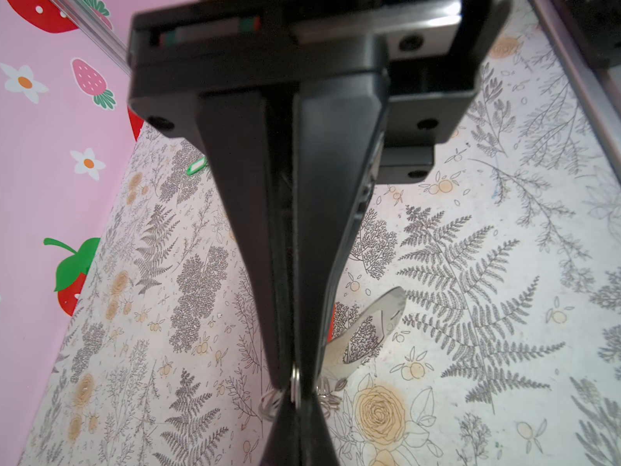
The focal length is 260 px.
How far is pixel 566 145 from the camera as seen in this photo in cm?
22.7

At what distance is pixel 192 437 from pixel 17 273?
16.64 inches

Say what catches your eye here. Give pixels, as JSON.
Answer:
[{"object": "red key", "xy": [332, 324]}, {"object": "keyring", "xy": [392, 300]}]

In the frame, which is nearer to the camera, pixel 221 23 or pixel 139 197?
pixel 221 23

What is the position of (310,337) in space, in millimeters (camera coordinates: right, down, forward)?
(0, 29, 75)

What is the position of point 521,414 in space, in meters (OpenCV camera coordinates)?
(0.138, 0.111, 0.171)

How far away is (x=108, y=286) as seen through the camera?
42.5 centimetres

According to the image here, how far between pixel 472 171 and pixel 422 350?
159 millimetres

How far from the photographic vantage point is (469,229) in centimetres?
23.0

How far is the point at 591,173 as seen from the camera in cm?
21.1

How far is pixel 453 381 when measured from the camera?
19.1cm

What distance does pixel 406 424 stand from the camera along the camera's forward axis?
0.630 ft

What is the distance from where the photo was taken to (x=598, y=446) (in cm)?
15.3

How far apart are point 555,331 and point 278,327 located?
0.684 ft

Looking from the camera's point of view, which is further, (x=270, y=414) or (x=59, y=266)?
(x=59, y=266)

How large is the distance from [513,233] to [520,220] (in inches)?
0.47

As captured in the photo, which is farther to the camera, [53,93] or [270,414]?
[53,93]

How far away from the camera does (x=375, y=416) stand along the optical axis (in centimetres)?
20.2
